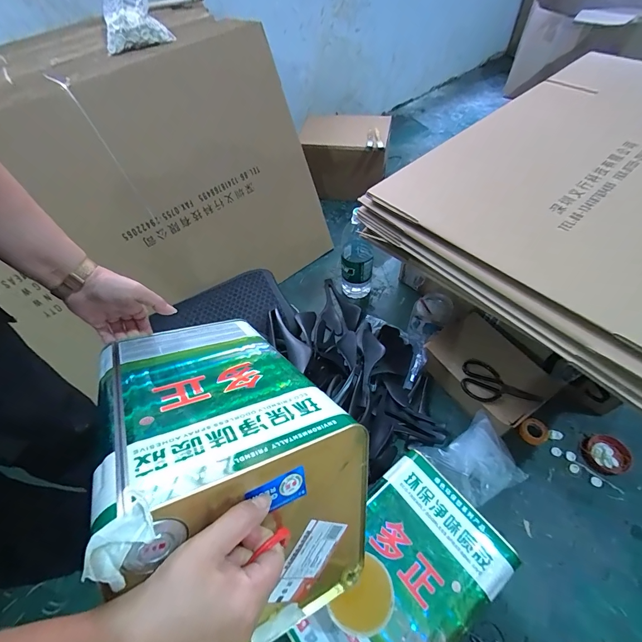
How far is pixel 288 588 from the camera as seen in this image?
0.343 m

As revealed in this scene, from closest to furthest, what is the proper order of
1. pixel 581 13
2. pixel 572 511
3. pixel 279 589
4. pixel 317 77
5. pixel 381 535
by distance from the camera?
pixel 279 589 → pixel 381 535 → pixel 572 511 → pixel 581 13 → pixel 317 77

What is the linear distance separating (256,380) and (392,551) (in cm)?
39.3

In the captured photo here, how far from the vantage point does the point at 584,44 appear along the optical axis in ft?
4.560

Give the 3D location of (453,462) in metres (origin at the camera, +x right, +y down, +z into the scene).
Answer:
(0.309, 0.329, 0.780)

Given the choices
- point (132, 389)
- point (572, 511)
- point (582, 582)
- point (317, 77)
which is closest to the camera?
point (132, 389)

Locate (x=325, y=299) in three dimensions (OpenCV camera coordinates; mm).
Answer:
(17, -77, 1211)

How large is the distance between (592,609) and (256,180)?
1.307 m

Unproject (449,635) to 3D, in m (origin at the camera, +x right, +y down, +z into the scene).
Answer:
(0.187, 0.458, 0.486)

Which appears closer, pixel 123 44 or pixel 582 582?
pixel 582 582

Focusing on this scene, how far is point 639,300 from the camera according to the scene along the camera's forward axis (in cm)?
104.2

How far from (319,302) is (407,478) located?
0.713 meters

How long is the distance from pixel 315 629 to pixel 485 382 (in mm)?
613

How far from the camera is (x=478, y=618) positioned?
2.183 feet

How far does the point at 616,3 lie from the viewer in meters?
1.202

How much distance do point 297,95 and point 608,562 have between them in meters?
1.887

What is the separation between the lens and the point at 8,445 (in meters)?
0.391

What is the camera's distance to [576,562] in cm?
69.4

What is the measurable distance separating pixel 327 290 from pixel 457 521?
2.710 feet

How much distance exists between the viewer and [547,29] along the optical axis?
4.437 feet

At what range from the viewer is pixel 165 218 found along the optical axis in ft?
3.122

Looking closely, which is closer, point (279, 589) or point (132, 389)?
point (279, 589)

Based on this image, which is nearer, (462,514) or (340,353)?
(462,514)
